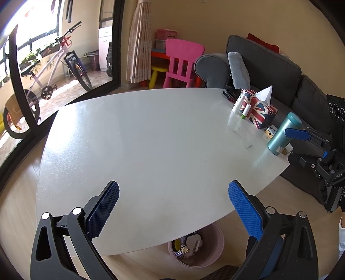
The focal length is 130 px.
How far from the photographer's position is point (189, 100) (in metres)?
0.526

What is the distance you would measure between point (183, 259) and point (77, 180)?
56.4cm

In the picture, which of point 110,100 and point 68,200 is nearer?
point 68,200

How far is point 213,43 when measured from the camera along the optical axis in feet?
3.949

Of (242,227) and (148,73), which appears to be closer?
(242,227)

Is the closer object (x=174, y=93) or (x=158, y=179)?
(x=158, y=179)

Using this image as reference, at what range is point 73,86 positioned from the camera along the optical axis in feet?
4.641

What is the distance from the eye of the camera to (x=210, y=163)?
1.067ft

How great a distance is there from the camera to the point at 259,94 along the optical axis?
0.467 meters

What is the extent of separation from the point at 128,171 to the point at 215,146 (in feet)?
0.796

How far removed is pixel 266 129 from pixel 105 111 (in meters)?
0.658

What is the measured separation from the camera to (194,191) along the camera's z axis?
0.270 metres

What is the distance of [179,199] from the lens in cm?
25.3

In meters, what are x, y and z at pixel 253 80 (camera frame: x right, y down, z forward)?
(0.733, -0.608, 0.968)

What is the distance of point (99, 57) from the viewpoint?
5.409 feet

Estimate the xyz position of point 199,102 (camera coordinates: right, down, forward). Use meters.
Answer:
(0.105, -0.180, 0.523)

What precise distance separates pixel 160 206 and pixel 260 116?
1.616 ft
